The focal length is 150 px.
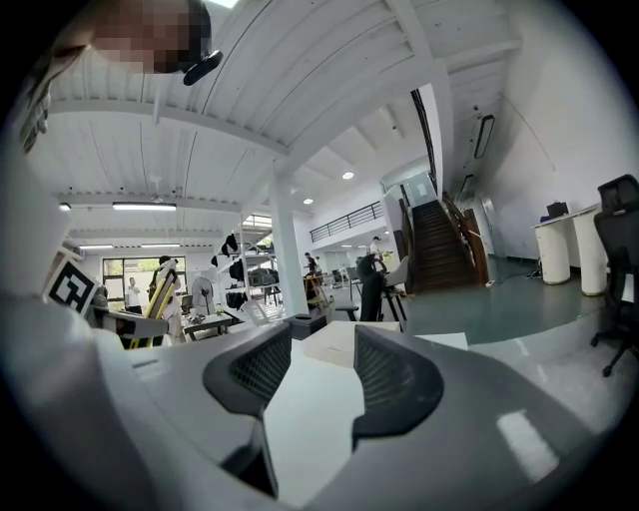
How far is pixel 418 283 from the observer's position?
2903 mm

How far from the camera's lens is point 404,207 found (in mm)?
4331

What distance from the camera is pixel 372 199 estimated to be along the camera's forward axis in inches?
261.35

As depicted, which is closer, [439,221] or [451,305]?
[451,305]

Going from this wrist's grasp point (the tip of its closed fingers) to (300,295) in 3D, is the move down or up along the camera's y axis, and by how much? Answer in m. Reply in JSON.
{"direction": "down", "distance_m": 0.535}

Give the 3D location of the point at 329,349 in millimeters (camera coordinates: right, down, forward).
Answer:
(20, 316, 430)

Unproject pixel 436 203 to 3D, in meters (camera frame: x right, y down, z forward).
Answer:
(4.449, -1.892, 4.952)

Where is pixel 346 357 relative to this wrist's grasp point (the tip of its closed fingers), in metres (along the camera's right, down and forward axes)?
(0.077, 0.268, 0.287)

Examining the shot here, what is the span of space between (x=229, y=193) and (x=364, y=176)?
21.377 ft

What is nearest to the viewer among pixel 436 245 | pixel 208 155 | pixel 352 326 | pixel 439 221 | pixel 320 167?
pixel 352 326

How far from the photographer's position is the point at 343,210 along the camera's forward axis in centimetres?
728.0

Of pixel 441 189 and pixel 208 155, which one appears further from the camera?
pixel 441 189

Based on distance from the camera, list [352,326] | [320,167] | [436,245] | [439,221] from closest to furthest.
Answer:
[352,326], [436,245], [439,221], [320,167]

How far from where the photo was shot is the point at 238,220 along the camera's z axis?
338.4cm

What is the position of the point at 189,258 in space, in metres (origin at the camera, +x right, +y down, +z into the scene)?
(-4.990, 0.293, 4.485)

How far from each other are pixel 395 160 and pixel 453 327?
7315 mm

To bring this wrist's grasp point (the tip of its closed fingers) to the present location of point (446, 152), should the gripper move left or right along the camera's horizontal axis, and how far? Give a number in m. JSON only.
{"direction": "right", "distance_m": 2.153}

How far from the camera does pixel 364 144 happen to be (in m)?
5.635

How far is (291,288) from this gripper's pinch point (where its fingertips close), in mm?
1829

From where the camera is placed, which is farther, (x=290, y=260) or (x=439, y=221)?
(x=439, y=221)

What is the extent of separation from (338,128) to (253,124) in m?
1.013

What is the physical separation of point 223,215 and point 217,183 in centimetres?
138.6

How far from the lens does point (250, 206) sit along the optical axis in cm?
279.7

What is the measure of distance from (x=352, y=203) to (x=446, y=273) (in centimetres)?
541.5

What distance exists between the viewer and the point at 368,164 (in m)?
6.758

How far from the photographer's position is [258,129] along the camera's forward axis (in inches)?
57.20

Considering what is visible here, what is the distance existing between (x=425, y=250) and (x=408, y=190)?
4827 millimetres
